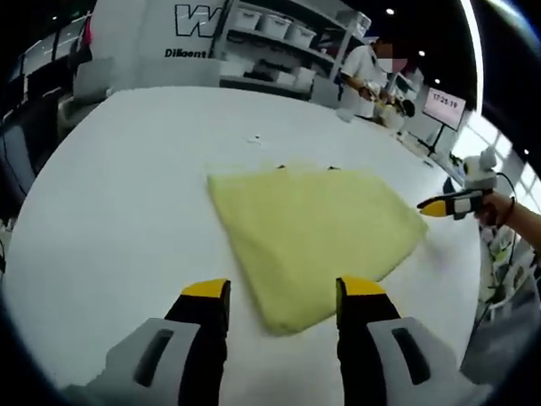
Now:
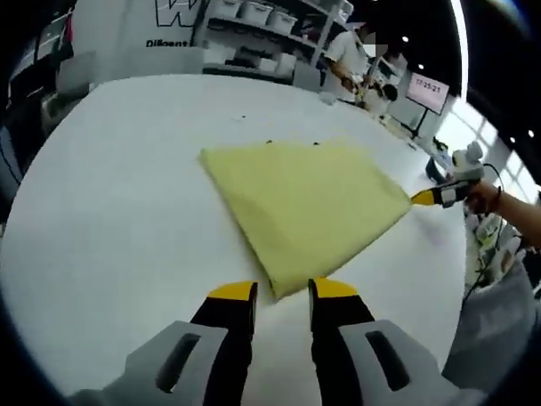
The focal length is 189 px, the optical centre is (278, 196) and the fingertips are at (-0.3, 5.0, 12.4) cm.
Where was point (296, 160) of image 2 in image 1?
[308, 190]
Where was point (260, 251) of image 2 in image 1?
[261, 291]
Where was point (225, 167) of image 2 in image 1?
[231, 198]
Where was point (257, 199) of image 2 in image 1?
[262, 234]
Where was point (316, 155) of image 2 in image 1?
[329, 183]
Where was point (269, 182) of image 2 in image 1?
[277, 216]
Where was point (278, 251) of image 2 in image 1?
[279, 290]
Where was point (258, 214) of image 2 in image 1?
[261, 250]
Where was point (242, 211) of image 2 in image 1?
[245, 247]
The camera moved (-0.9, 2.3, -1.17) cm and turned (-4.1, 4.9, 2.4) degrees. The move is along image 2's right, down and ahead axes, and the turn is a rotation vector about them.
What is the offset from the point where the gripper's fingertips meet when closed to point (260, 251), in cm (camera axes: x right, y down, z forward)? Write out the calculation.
In image 1: (261, 291)
Lens distortion: too large to triangulate
Depth ≈ 16.0 cm
Right of the camera ≈ -1.6 cm
Down from the camera ≈ 4.8 cm
Offset = (right, down, depth) − fingertips = (-1.6, 4.8, 16.0) − (-0.3, 5.0, 12.4) = (-1.3, -0.2, 3.6) cm
Is that point where the fingertips would close? no
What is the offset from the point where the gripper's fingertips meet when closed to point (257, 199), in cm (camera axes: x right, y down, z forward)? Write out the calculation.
In image 1: (262, 234)
Lens distortion: small
Corrected for the turn = (262, 234) rotated by (4.1, -4.9, -2.4) degrees = (247, 221)
Parallax in y = 221 − 199 = 22 px
Pixels from centre = 221 − 196 = 25 px
Depth = (focal length × move down − pixels from centre × move ahead) ÷ parallax = (189 × 2.3 − 25 × (-1.17)) ÷ 22 = (434.7 − (-29.25)) ÷ 22 = 463.95 ÷ 22 = 21.1 cm
Right of the camera = (x − centre x) × depth ÷ focal length = (257 − 278) × 21.1 ÷ 189 = -2.3 cm
Down from the camera = (y − centre y) × depth ÷ focal length = (199 − 196) × 21.1 ÷ 189 = 0.3 cm
Offset = (right, down, depth) − fingertips = (-2.3, 0.3, 21.1) − (-0.3, 5.0, 12.4) = (-2.0, -4.7, 8.7) cm
Is that point where the fingertips would close? no
